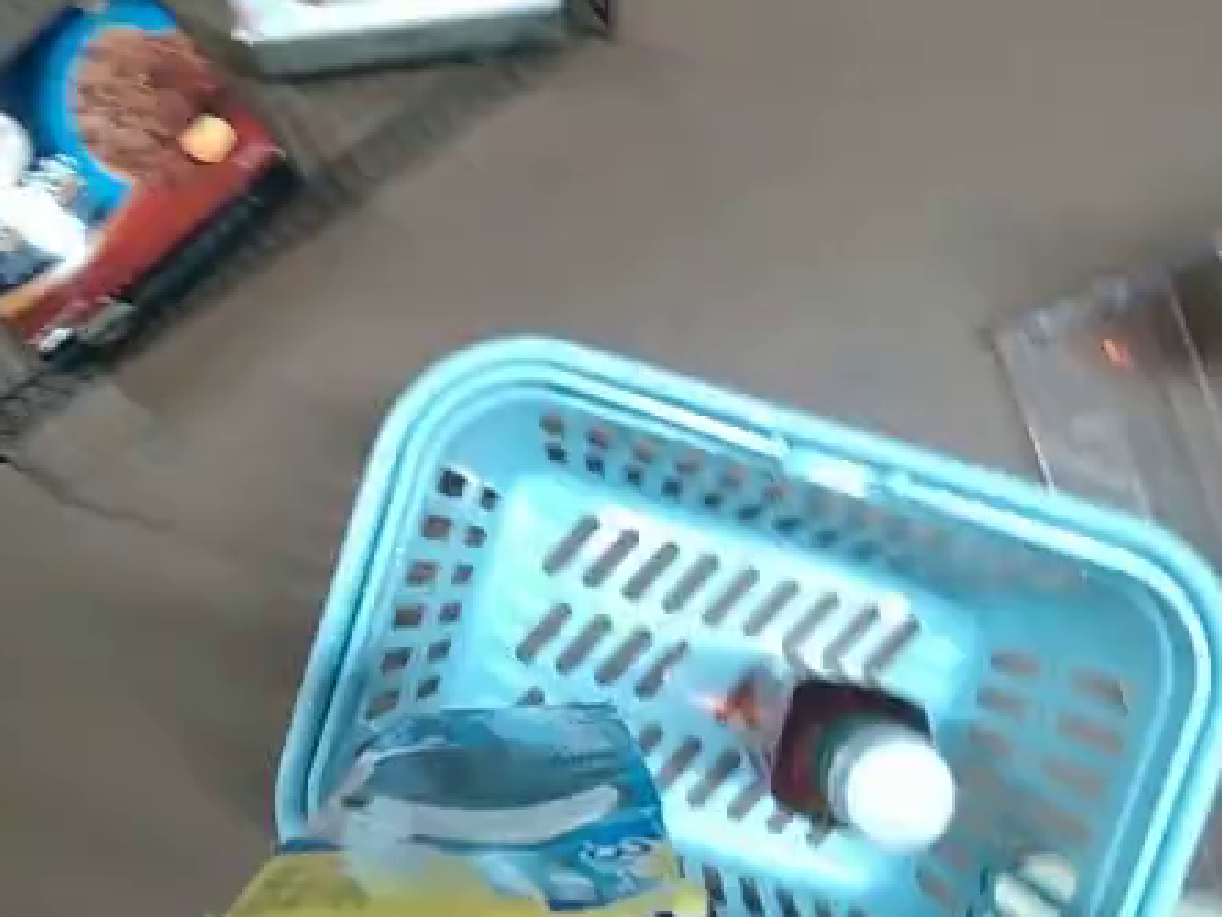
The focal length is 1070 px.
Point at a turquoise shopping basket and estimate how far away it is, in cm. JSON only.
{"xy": [587, 524], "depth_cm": 55.7}
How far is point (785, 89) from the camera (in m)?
0.545
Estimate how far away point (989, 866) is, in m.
0.470
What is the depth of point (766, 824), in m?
0.560
